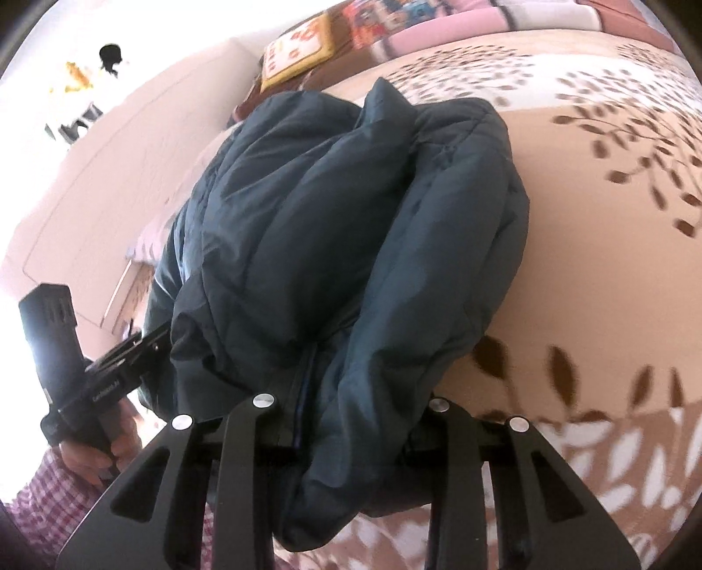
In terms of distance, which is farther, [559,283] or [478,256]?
[559,283]

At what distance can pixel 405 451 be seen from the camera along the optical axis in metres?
0.06

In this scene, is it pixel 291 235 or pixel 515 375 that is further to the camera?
pixel 515 375

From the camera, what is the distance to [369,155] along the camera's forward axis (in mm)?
97

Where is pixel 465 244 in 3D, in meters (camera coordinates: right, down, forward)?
(0.033, -0.012, 0.071)

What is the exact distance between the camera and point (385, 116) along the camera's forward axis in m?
0.10

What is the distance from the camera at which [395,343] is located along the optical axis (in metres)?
0.07

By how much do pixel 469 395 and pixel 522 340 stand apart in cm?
4.0

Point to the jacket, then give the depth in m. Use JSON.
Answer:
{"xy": [351, 219], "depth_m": 0.093}

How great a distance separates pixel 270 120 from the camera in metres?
0.12

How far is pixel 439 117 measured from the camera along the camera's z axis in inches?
4.16

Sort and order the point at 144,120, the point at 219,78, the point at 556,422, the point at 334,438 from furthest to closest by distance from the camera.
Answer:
the point at 219,78
the point at 144,120
the point at 556,422
the point at 334,438

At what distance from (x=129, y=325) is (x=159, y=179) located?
24.81 inches

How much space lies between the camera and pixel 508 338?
12.3 centimetres

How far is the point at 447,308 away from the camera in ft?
0.22

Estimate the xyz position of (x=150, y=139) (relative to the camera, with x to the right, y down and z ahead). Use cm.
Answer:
(-82.6, -62.1, 77.8)

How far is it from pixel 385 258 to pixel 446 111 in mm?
90

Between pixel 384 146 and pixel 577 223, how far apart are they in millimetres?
134
